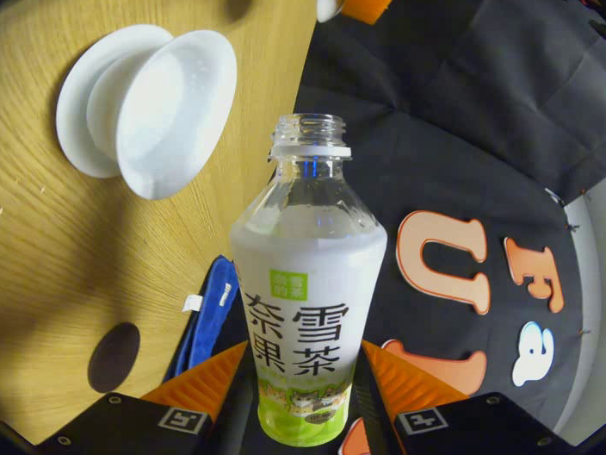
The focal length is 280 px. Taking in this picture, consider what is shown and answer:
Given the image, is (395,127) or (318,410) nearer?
(318,410)

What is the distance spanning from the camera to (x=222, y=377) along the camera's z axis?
93mm

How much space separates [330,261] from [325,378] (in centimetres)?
5.7

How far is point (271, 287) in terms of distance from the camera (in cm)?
7.6

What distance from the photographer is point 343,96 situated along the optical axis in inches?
28.38

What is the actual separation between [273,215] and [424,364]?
0.562 metres

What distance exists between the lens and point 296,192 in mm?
83

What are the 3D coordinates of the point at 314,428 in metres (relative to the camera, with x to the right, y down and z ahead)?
(0.006, 0.111, 0.099)

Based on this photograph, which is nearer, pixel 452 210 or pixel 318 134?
pixel 318 134

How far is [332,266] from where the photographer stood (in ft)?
0.239

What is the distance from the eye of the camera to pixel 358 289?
0.263 feet

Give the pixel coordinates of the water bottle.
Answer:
(306,286)

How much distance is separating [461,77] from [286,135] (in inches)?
36.92

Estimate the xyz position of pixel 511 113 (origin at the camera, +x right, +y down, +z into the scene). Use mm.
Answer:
(735, -451, 674)

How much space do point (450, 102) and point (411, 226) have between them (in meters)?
0.507

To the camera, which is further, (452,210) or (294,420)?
(452,210)

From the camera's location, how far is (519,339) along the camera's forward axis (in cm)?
51.8

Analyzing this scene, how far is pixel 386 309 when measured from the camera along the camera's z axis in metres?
0.518
